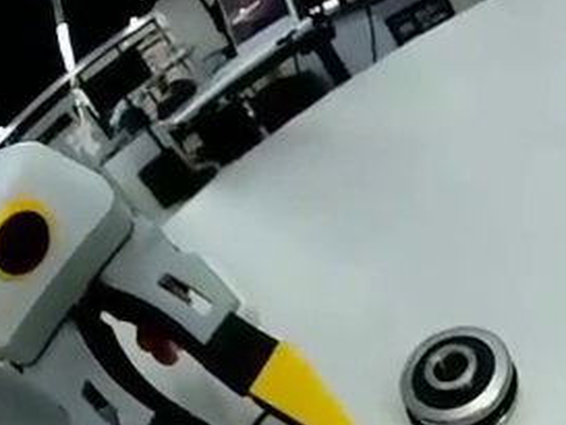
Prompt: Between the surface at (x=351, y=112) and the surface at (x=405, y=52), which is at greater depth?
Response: surface at (x=405, y=52)

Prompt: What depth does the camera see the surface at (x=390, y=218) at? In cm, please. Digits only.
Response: 27.9

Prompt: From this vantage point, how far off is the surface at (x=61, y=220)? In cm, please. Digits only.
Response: 14.1

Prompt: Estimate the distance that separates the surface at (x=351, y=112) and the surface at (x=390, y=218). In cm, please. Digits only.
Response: 28.0

